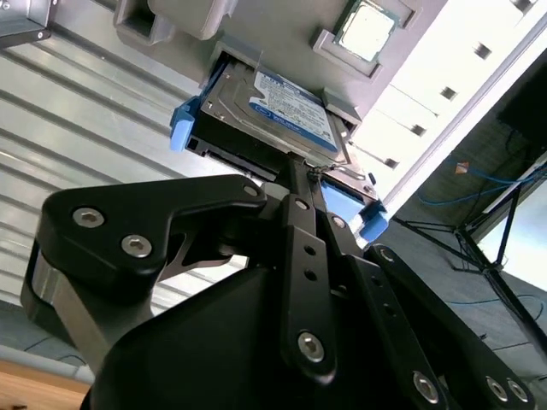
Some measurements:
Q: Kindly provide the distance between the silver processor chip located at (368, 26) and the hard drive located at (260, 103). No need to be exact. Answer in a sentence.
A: The vector from the silver processor chip located at (368, 26) to the hard drive located at (260, 103) has a length of 12 cm.
